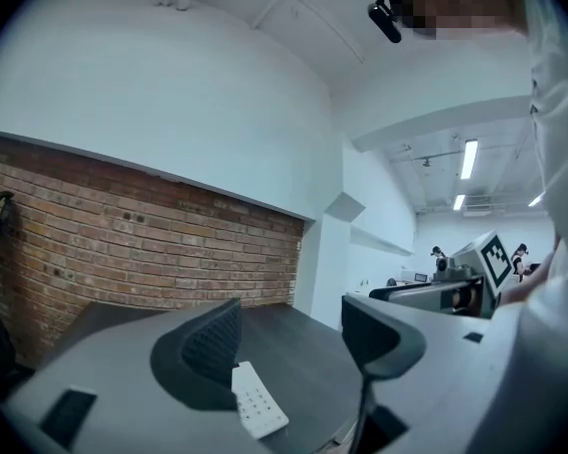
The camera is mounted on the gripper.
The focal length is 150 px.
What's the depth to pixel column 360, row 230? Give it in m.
1.548m
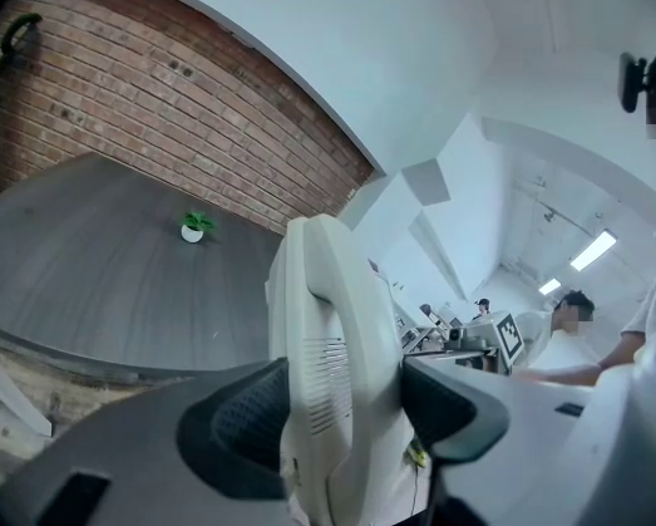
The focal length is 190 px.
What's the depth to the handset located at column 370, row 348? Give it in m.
0.078m
